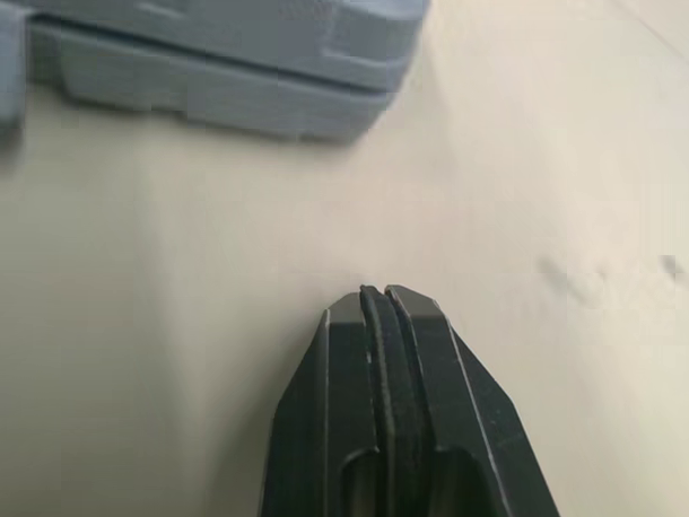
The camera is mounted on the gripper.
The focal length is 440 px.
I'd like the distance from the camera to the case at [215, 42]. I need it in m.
0.083 metres from the camera.

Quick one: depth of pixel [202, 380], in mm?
Close to 83 millimetres.

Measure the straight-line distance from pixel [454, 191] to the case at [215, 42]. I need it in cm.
My estimate is 7.6 centimetres.

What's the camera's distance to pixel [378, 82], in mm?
Looks like 96 millimetres.

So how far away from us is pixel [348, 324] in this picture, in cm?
Looks like 7.3 centimetres.

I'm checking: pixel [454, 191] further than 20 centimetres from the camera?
no

